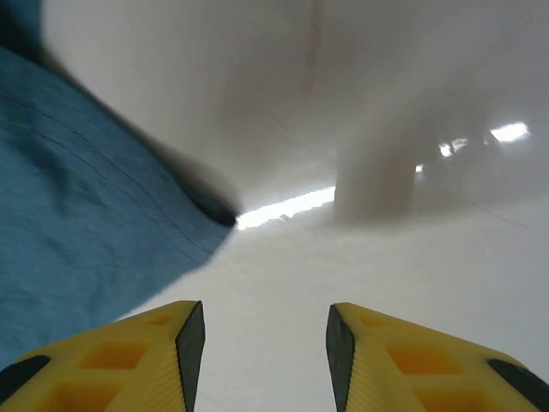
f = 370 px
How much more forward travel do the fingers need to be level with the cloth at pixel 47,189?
That'd be 1.5 inches.
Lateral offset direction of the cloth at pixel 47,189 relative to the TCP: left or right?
Left, as far as I can tell.
